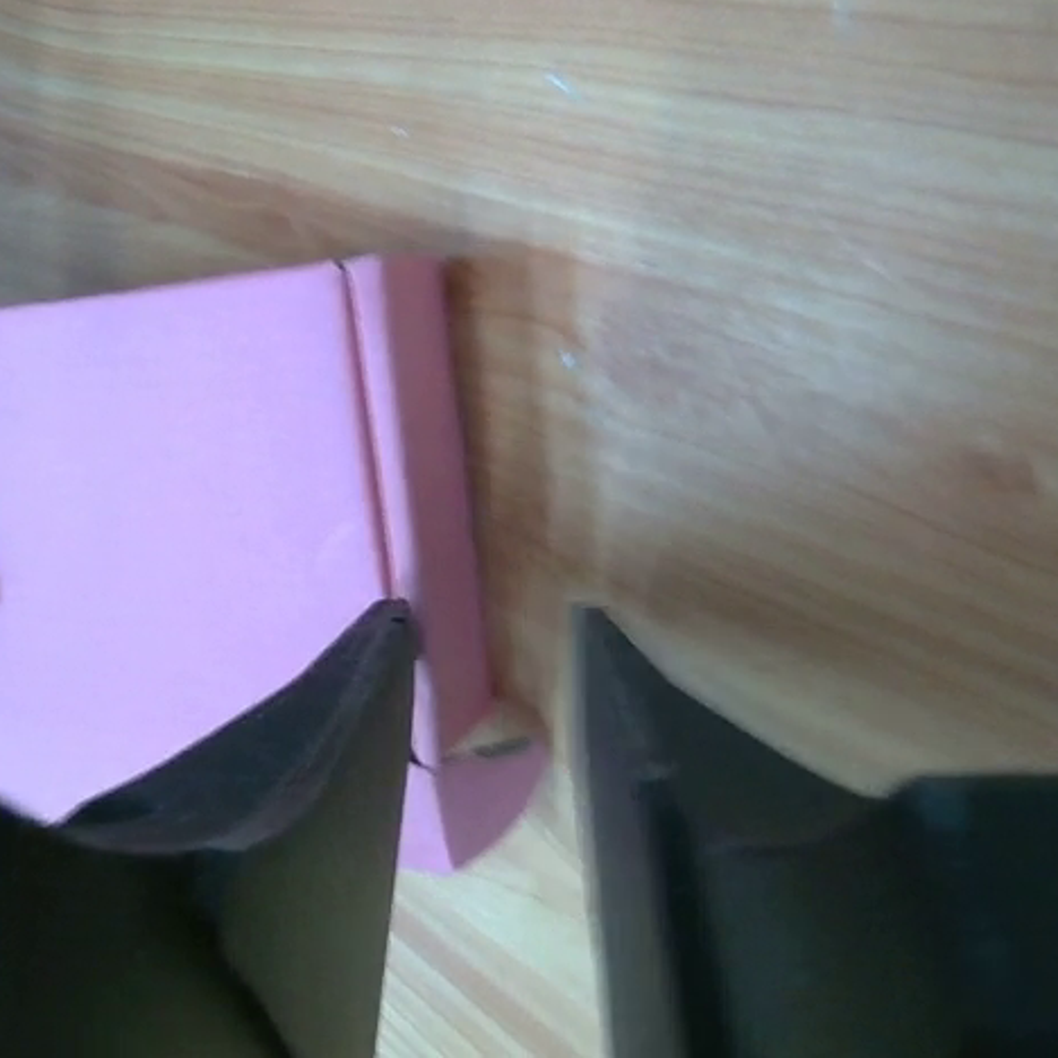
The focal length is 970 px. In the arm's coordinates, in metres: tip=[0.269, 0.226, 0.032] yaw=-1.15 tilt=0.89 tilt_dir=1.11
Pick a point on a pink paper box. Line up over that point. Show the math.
Pink paper box: pixel (179, 446)
Where the gripper would land: (541, 593)
Offset right in the picture ≈ -0.048 m
Offset up in the picture ≈ 0.026 m
Picture right, in the arm's axes = (cos(yaw), sin(yaw)) = (cos(-1.15), sin(-1.15)) = (0.408, -0.913)
Picture up, in the arm's axes = (-sin(yaw), cos(yaw)) = (0.913, 0.408)
Move = offset right × picture right + offset up × picture up = -0.048 × (0.408, -0.913) + 0.026 × (0.913, 0.408) = (0.004, 0.054) m
New position = tip + move = (0.269, 0.226) + (0.004, 0.054) = (0.273, 0.280) m
Length of the move = √(0.004² + 0.054²) = 0.054 m
Lined up already (within 0.02 m)? 0.054 ≥ 0.02, so no
